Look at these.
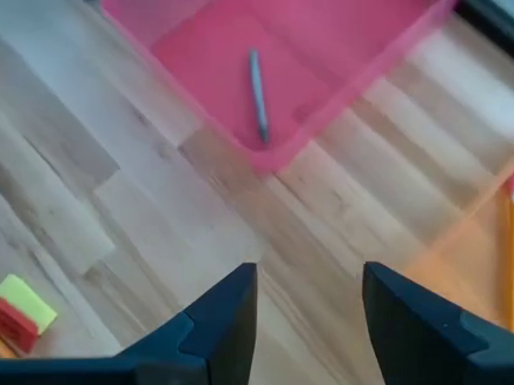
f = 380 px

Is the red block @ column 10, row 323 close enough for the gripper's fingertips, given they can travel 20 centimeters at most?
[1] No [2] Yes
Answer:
1
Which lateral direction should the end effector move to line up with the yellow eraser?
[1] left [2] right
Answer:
1
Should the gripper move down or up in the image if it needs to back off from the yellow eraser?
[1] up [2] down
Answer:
1
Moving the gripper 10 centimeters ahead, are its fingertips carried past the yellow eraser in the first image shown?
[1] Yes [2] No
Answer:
2
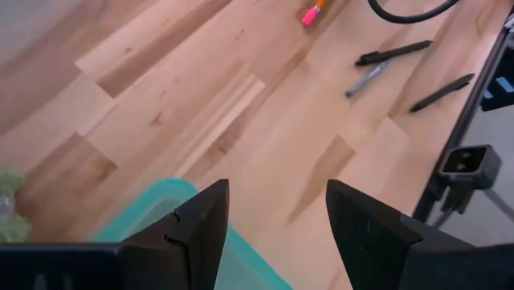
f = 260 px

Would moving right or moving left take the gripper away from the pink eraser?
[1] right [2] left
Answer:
2
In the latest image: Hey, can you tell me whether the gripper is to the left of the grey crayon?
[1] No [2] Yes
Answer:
2
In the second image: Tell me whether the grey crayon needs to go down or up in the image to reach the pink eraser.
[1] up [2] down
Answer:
1
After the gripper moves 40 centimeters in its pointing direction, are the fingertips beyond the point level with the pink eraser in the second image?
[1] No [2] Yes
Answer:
2
